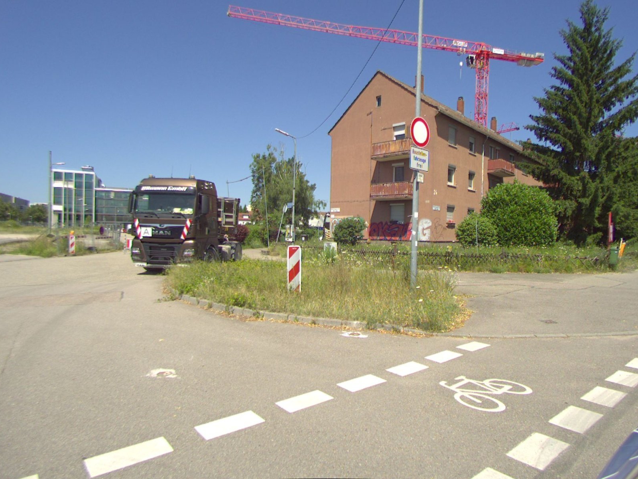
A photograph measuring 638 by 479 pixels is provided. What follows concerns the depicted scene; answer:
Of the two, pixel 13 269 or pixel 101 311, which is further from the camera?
pixel 13 269

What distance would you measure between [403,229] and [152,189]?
699 inches

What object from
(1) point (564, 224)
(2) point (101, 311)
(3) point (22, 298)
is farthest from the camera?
(1) point (564, 224)

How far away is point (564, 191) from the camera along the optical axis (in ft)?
90.1

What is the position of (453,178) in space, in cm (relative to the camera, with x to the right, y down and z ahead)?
(969, -422, 2816)

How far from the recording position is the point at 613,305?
793cm

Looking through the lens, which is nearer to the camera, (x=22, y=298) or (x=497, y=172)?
(x=22, y=298)

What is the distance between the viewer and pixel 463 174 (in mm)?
29304

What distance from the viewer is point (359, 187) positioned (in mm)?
29816

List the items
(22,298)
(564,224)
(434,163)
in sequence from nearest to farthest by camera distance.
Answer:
(22,298) → (434,163) → (564,224)

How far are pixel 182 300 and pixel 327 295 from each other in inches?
122

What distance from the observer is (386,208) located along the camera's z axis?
28183 millimetres

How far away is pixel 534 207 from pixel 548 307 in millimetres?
20462

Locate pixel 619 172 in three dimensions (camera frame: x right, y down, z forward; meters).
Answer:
(20.40, -4.38, 26.33)

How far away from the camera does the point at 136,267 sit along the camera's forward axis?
46.8 ft

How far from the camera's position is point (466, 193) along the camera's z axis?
2970 centimetres

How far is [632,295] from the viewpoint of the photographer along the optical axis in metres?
8.78

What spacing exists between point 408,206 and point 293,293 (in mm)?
20732

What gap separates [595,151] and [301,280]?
1090 inches

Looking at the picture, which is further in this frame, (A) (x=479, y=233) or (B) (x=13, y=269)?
(A) (x=479, y=233)

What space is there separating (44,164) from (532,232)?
153 feet

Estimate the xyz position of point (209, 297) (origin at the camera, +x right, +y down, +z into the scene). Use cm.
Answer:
(-212, 109, 775)

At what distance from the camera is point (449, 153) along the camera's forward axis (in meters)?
27.5
